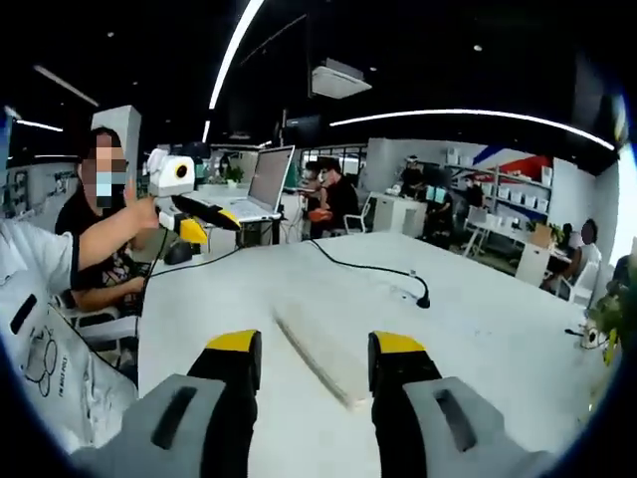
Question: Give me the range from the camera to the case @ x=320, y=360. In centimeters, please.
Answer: 29

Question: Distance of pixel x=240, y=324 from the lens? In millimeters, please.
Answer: 352

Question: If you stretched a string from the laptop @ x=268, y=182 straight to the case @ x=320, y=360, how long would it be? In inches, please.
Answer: 26

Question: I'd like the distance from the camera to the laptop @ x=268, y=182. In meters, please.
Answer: 0.78

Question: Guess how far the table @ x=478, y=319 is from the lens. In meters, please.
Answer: 0.38

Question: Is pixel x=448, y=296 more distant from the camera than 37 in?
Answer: no

